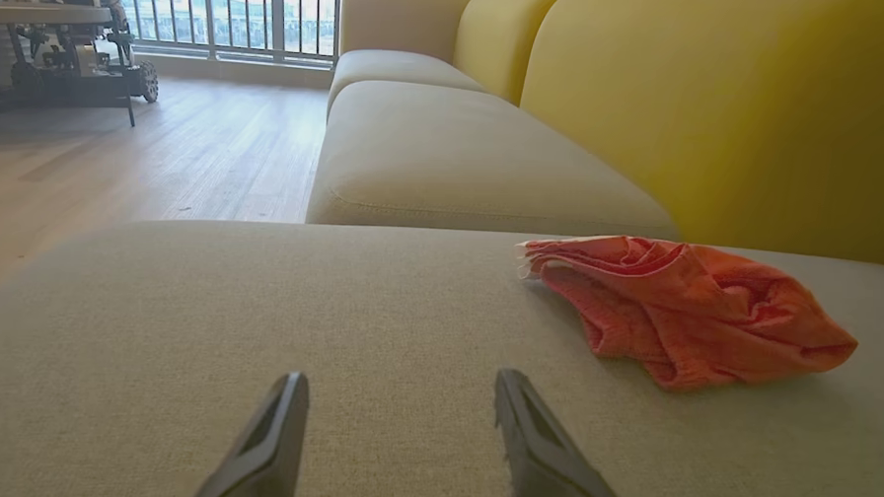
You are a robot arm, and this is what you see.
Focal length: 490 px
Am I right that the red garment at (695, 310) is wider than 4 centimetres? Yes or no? Yes
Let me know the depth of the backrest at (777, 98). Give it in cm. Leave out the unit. 61.5
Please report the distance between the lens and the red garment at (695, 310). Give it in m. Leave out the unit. 0.278
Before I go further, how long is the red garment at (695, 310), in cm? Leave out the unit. 17.1
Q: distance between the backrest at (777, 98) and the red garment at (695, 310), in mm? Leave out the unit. 544
